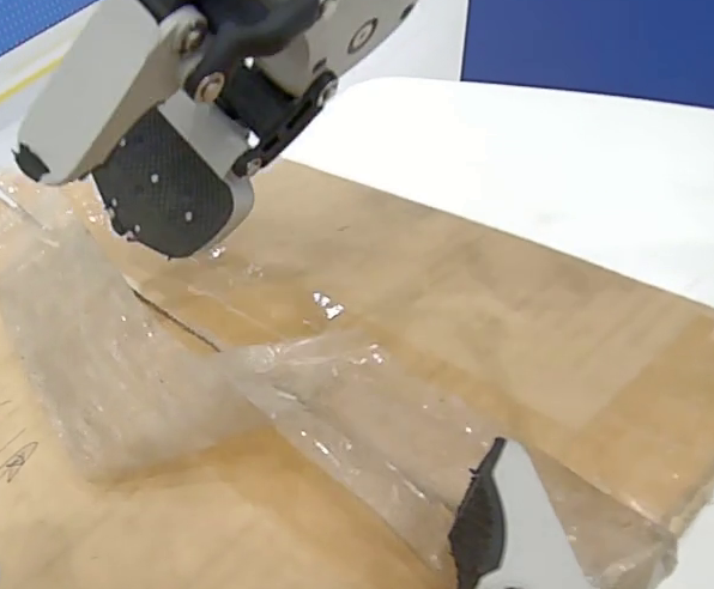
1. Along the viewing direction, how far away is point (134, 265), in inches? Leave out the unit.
8.7
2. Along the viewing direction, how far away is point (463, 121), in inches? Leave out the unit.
27.2
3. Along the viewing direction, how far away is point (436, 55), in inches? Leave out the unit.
103.5
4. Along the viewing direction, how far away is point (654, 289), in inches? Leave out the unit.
8.4
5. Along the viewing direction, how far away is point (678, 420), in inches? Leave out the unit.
6.7
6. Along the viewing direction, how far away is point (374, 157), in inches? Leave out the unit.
25.4
